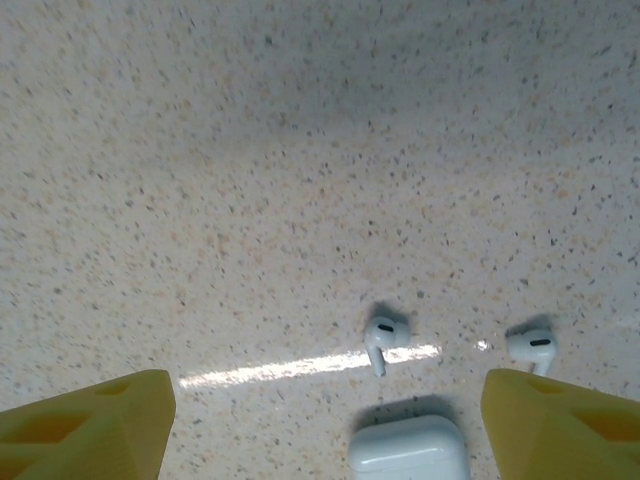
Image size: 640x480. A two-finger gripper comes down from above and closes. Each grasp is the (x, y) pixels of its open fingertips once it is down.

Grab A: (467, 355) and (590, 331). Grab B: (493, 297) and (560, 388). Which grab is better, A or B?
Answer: A

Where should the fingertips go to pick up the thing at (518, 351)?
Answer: [[461, 366], [600, 325]]

